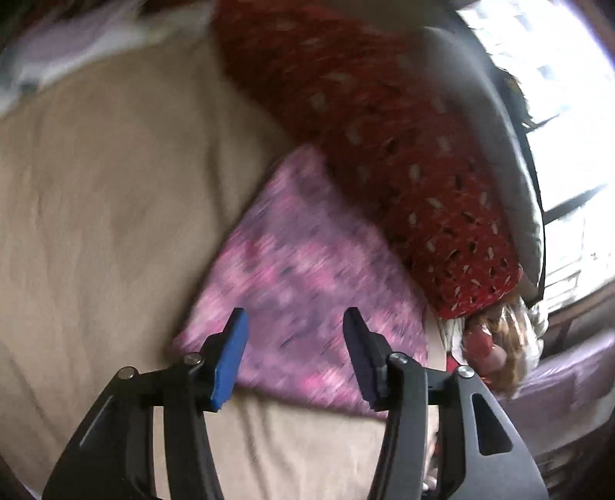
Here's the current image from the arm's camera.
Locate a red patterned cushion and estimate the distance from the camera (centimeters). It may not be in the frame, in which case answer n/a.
(x=388, y=146), 32.4 cm
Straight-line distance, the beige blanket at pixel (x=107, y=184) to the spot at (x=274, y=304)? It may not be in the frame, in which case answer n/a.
18.7 cm
